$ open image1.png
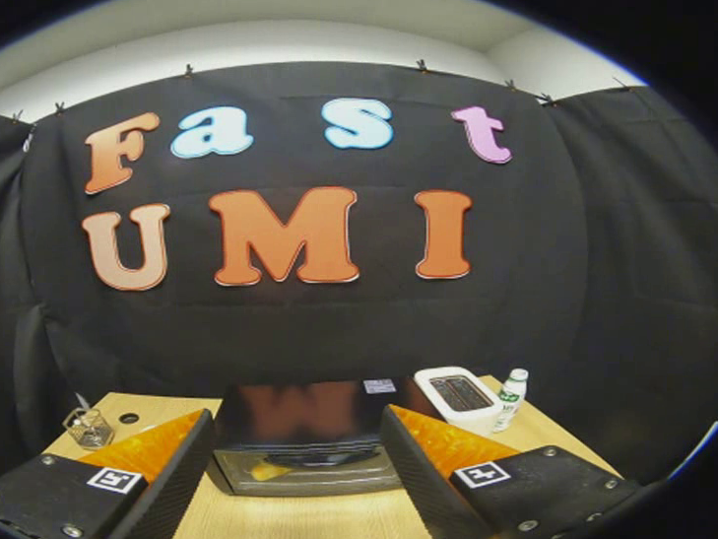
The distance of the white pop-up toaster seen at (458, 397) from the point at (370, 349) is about 342 millimetres.
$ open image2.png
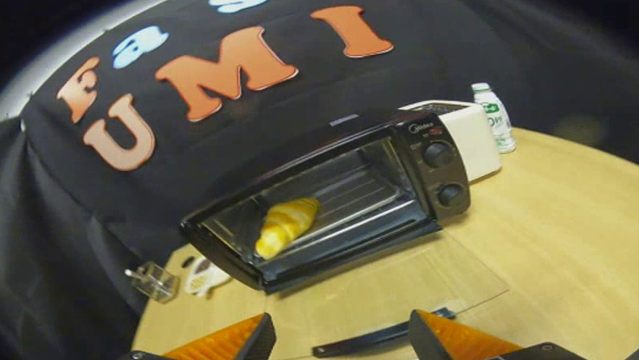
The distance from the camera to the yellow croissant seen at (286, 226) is 370 millimetres.
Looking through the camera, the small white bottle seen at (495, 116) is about 421 millimetres away.
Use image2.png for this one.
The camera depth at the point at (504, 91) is 747 millimetres.
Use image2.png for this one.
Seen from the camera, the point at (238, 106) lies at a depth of 763 millimetres.
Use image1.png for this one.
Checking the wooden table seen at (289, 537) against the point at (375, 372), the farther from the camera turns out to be the point at (375, 372).
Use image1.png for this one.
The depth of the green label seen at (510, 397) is 589 millimetres.
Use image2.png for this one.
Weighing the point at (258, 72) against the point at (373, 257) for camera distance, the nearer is the point at (373, 257).
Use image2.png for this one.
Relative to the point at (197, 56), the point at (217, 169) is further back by 163 millimetres.
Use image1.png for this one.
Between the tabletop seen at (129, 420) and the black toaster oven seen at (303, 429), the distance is 537 millimetres.
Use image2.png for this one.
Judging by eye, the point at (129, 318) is 663 millimetres from the camera.
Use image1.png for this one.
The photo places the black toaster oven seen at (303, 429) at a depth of 423 millimetres.
